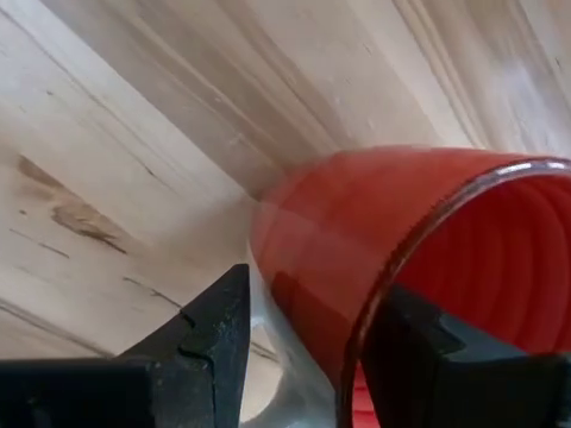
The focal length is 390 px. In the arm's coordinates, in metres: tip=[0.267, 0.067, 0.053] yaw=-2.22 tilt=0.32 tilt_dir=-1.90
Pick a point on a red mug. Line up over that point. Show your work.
Red mug: pixel (495, 230)
Where the gripper would land: (248, 223)
Gap right in the picture ≈ 0.077 m
Gap up in the picture ≈ 0.007 m
Picture right, in the arm's axes = (cos(yaw), sin(yaw)) = (cos(-2.22), sin(-2.22)) = (-0.605, -0.797)
Picture up, in the arm's axes = (-sin(yaw), cos(yaw)) = (0.797, -0.605)
Move = gap right · picture right + gap up · picture up = 0.077 · (-0.605, -0.797) + 0.007 · (0.797, -0.605) = (-0.041, -0.066) m
Target = tip + move = (0.267, 0.067) + (-0.041, -0.066) = (0.226, 0.001) m
Length of the move = √((-0.041)² + (-0.066)²) = 0.078 m
Lined up before moving (within 0.02 m)? 0.078 ≥ 0.02, so no
